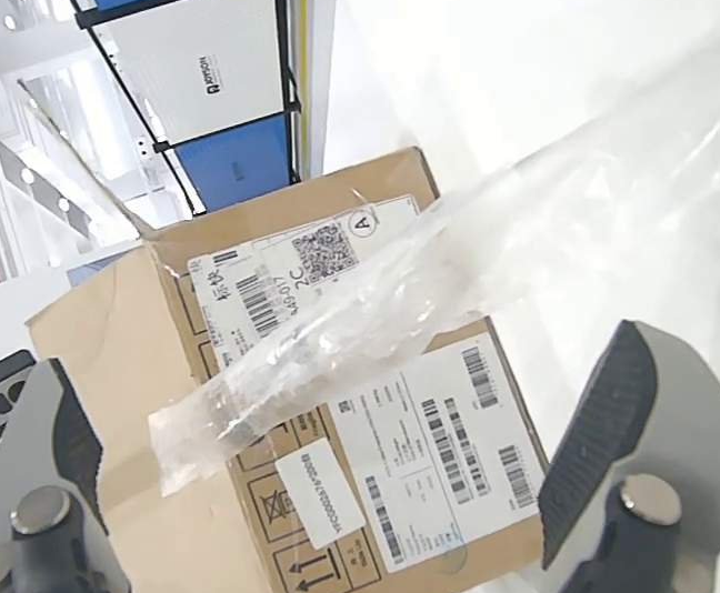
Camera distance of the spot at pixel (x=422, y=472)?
approximately 27.9 cm

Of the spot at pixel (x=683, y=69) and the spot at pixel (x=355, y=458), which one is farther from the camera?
the spot at pixel (x=355, y=458)

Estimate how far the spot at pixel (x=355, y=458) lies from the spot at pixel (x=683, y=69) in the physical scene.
approximately 22.2 cm

